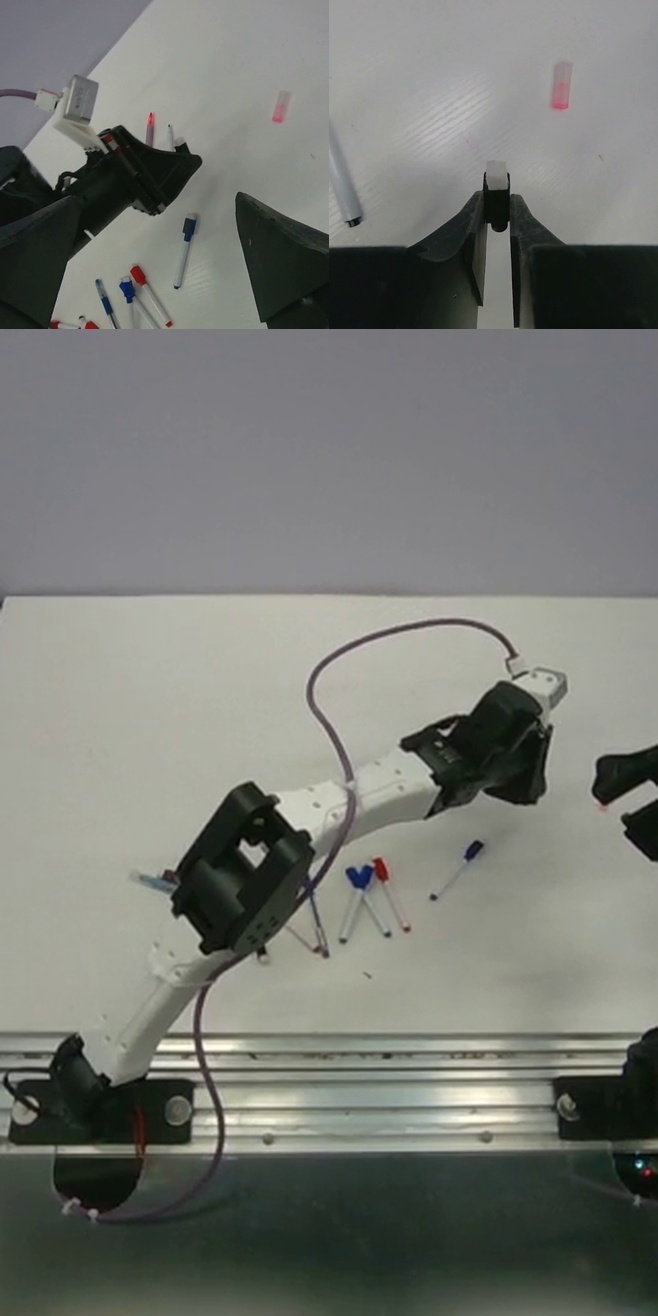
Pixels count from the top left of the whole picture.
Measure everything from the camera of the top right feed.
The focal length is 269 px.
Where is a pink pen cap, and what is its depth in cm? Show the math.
Pixel: (561, 95)
Edge pixels: (559, 109), (563, 61)
Apparent size = sqrt((563 - 559)**2 + (109 - 61)**2) = 48 px
True size ~ 4.3 cm
Depth = focal length * true size / apparent size = 269 * 4.3 / 48 = 24.1 cm
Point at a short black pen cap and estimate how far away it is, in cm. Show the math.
Pixel: (496, 186)
Edge pixels: (483, 196), (509, 196)
Apparent size = 509 - 483 = 26 px
True size ~ 1.2 cm
Depth = focal length * true size / apparent size = 269 * 1.2 / 26 = 12.4 cm
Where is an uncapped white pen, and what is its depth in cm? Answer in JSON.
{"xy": [334, 169], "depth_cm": 17.3}
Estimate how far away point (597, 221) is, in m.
0.247
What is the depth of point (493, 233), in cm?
21.2
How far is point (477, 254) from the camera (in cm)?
9.7
